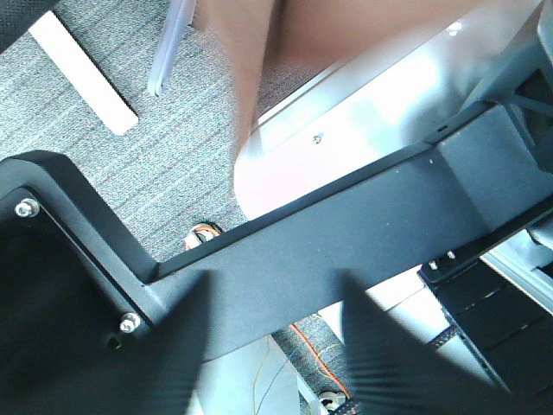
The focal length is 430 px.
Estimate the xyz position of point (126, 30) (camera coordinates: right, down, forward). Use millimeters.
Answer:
(-327, -349, 948)

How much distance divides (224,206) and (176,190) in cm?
12.2

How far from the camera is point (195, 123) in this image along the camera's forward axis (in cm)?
99.7

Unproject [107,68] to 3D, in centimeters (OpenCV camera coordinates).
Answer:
(-37.7, -27.0, 96.8)

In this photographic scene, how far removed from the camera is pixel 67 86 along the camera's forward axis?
97.6 cm

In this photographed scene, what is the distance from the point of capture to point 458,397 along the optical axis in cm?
7.1

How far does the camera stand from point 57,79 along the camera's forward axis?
972mm

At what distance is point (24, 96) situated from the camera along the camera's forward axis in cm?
98.6

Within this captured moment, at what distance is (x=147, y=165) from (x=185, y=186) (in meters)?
0.10

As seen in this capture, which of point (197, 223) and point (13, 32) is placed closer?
point (13, 32)

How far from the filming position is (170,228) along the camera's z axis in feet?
3.51

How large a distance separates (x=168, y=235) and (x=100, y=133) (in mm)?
293

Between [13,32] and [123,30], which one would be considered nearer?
[13,32]

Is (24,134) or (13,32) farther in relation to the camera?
(24,134)

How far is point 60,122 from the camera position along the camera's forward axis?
1.00m

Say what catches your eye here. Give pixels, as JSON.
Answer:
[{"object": "towel", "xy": [258, 52]}, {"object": "black frame bar", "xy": [345, 233]}]

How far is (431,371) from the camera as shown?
0.08 metres

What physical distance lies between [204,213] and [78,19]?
51.7cm
